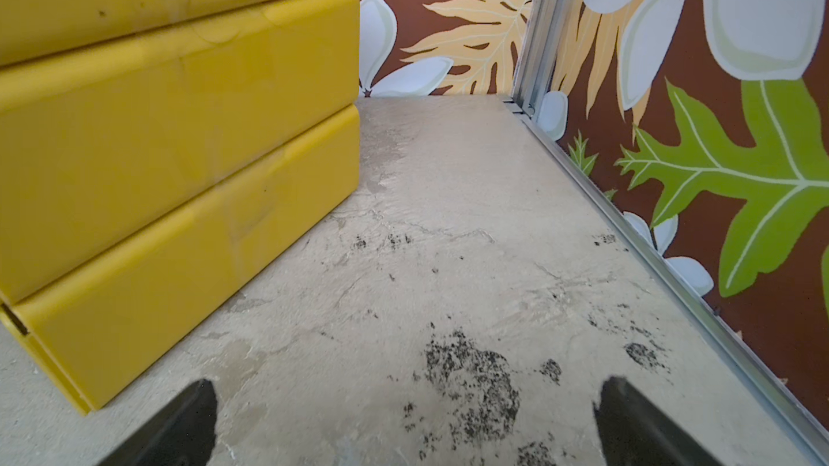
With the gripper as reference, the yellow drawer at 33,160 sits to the left.
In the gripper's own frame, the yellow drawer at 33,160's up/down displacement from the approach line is 39 mm up.
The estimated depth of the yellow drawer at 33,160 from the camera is 121 mm.
